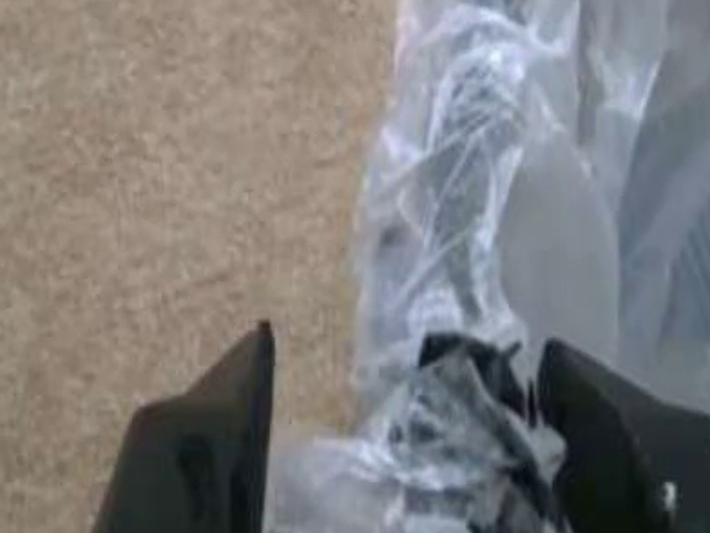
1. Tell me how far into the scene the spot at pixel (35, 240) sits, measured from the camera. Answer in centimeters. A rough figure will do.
41 cm
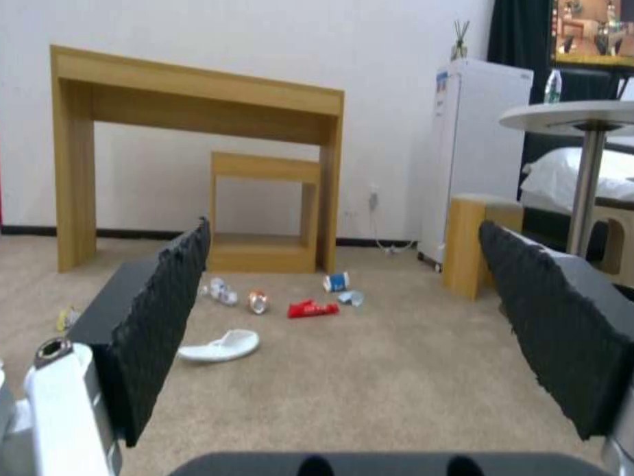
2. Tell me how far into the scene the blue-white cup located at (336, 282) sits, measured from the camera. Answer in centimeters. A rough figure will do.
163 cm
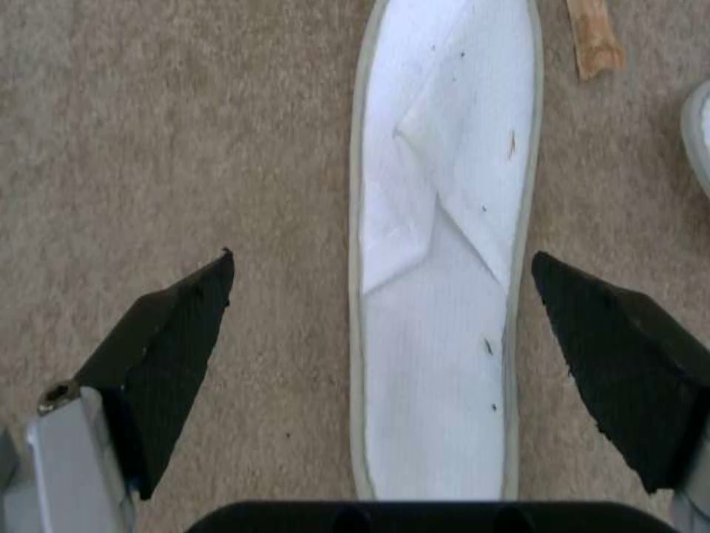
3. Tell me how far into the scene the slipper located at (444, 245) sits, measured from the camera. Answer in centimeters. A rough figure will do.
18 cm
